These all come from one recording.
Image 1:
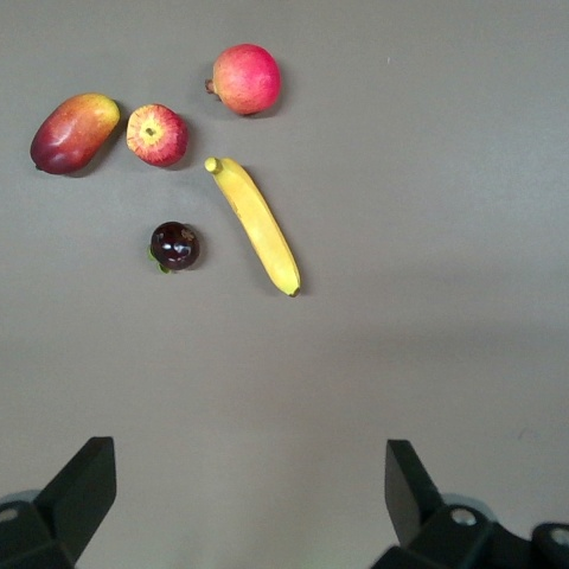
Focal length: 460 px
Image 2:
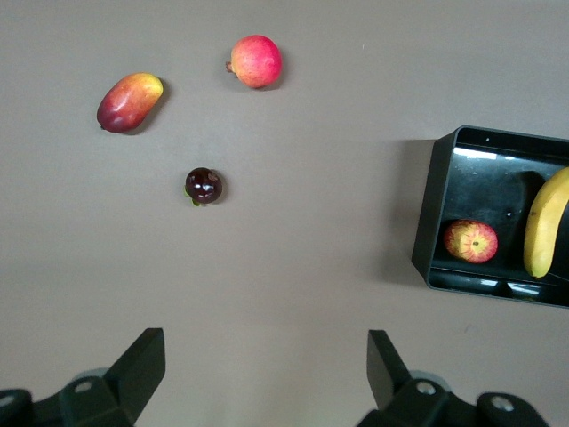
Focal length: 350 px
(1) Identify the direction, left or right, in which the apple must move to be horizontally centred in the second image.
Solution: Left
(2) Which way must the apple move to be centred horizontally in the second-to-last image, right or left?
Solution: Right
